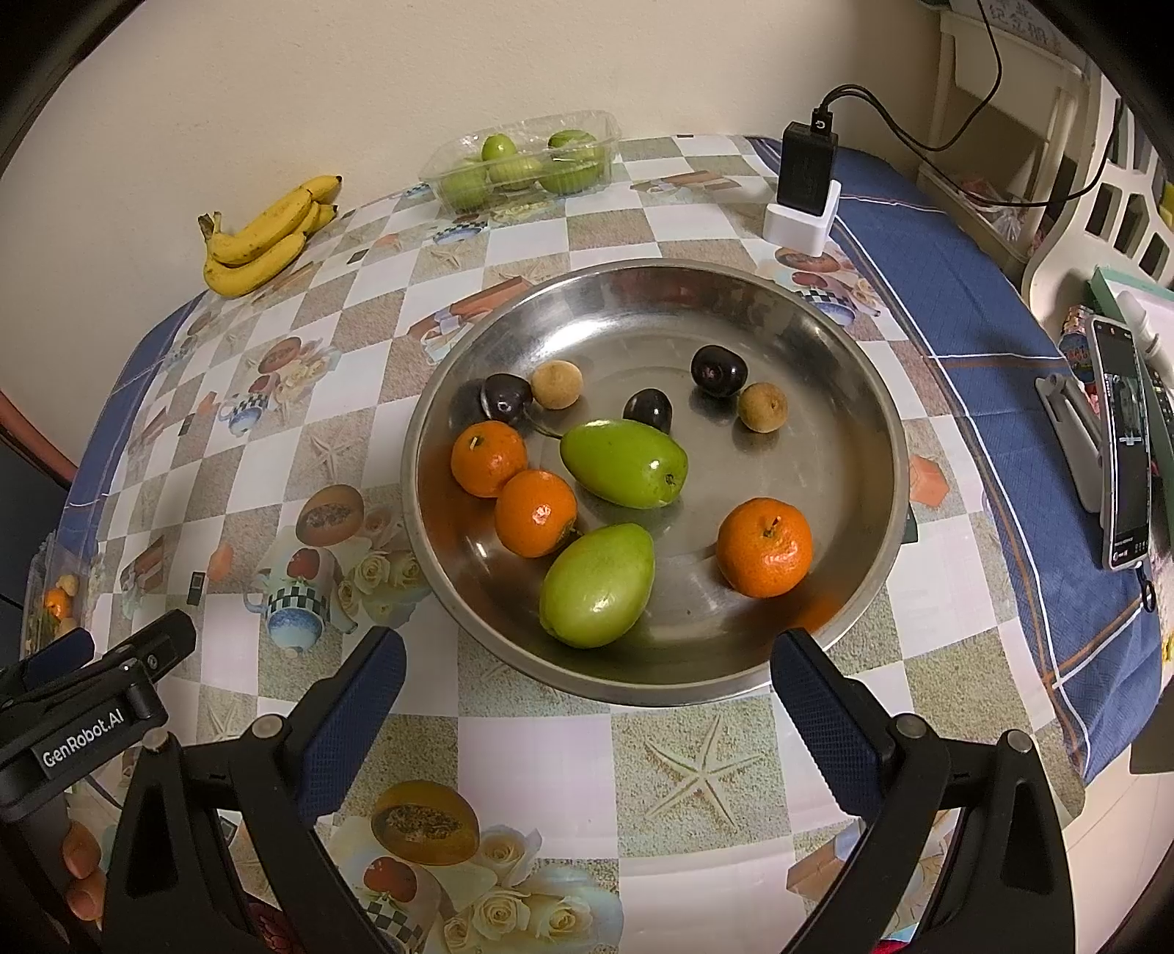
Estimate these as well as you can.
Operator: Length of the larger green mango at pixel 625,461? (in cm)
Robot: I'd guess 5.7 cm.
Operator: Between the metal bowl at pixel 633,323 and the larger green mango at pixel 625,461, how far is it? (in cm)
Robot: ~11.5 cm
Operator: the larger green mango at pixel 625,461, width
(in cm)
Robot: Probably around 3.5 cm.
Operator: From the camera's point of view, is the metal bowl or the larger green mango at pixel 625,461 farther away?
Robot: The metal bowl.
